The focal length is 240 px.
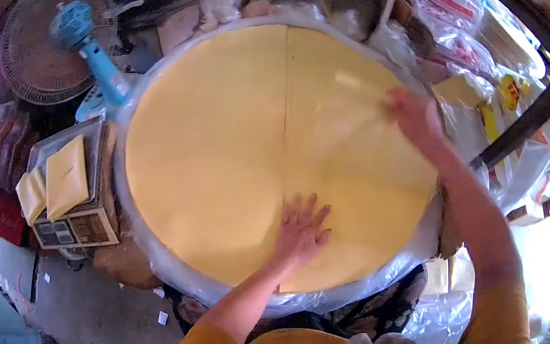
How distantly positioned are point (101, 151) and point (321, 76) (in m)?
0.652

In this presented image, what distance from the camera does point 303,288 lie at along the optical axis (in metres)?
0.471

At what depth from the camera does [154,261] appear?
44.9cm

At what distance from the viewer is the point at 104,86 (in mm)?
550

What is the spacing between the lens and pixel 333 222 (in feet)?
1.695

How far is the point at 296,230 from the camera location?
49.3cm

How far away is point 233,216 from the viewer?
1.949 feet

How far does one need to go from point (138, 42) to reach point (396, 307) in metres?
1.082

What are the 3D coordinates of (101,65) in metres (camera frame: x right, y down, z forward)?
(-0.502, -0.310, 0.511)

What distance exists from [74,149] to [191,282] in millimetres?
433

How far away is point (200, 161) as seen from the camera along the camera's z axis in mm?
615

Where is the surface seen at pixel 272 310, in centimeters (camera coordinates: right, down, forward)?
(-0.6, 29.2, 44.7)

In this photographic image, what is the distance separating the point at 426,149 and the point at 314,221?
11.26 inches

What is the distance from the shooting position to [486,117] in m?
0.511

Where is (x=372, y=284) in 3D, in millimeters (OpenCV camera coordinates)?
(222, 255, 474)

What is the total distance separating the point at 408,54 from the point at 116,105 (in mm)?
948

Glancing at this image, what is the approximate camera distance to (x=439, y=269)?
61.3 cm
